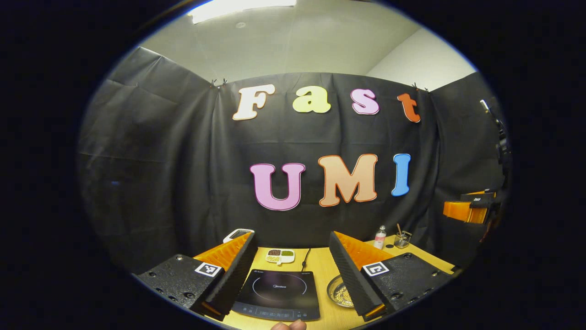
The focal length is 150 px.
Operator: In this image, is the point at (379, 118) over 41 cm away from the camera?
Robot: Yes.
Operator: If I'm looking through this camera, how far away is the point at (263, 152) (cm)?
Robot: 83.3 cm.
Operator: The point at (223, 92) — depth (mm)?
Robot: 855 mm.
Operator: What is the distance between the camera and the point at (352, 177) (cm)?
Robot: 81.5 cm.
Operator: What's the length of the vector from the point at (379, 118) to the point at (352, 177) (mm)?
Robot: 491 mm.
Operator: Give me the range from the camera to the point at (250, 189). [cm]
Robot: 83.8 cm.
